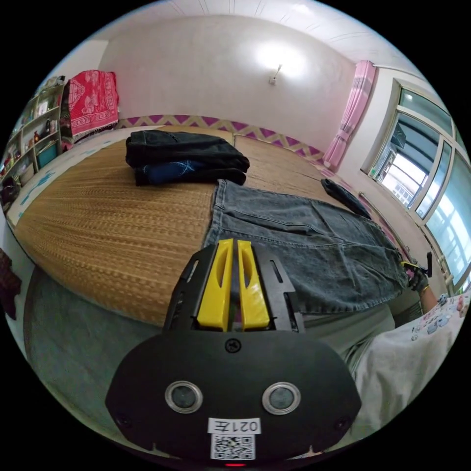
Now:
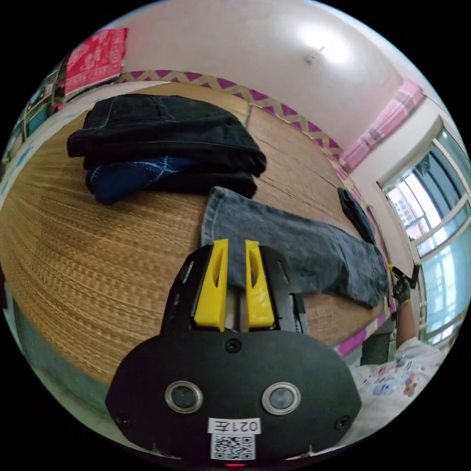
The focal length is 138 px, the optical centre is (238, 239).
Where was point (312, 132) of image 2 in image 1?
[293, 145]
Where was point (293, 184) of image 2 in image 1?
[276, 178]
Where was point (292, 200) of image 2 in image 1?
[276, 186]
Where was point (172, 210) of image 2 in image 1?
[193, 190]
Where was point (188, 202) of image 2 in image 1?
[202, 187]
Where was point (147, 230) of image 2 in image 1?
[179, 198]
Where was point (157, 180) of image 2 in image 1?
[184, 173]
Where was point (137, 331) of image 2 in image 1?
[169, 243]
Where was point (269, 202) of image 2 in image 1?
[257, 187]
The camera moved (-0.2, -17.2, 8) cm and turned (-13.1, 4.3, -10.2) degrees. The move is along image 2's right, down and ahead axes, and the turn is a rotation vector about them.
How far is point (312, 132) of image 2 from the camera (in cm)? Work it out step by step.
In image 1: (293, 145)
Lens distortion: too large to triangulate
Depth by eye ≈ 120.7 cm
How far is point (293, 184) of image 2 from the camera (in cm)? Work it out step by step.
In image 1: (276, 178)
Lens distortion: too large to triangulate
Depth by eye ≈ 41.6 cm
